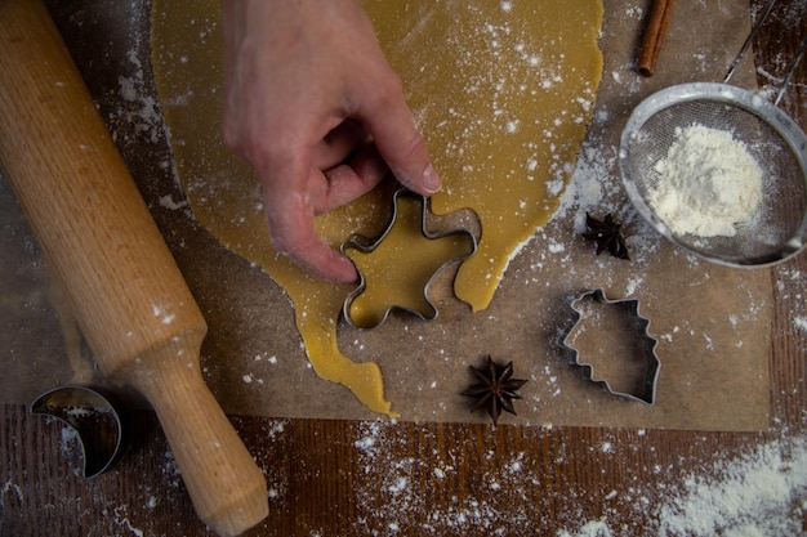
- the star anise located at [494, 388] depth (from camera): 17.0 inches.
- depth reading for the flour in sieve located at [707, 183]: 16.5 inches.
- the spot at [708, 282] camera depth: 17.4 inches.
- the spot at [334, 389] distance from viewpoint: 17.8 inches.
